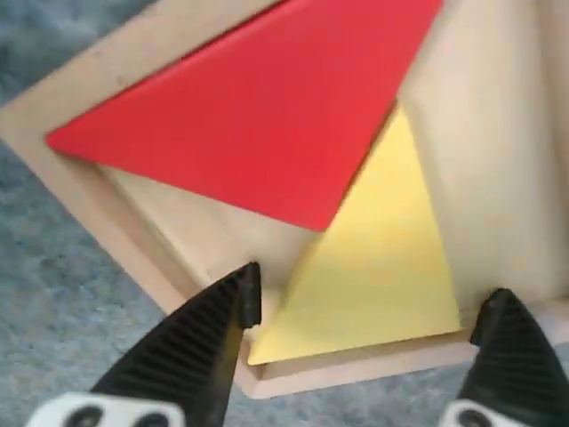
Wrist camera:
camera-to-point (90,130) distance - 103mm
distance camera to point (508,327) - 100mm
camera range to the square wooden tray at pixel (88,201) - 113mm
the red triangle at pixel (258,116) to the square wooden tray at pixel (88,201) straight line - 54mm
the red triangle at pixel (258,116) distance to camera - 99mm
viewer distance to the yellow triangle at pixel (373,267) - 121mm
